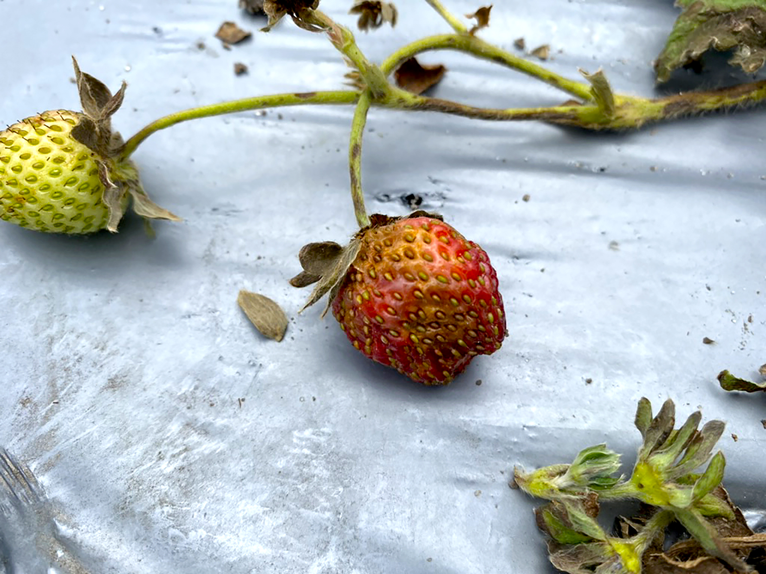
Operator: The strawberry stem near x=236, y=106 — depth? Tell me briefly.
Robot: Roughly 0.170 m from the viewpoint.
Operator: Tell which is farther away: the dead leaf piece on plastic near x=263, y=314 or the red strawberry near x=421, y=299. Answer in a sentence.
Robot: The more distant is the dead leaf piece on plastic.
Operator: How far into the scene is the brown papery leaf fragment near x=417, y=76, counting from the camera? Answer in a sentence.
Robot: The depth is 0.199 m.
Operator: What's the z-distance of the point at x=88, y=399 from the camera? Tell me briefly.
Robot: 0.170 m or so.
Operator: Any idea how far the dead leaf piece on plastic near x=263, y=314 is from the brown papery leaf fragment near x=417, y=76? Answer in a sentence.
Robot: I'd say 0.059 m.
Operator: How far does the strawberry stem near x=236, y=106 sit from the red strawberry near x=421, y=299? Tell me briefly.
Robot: 0.048 m
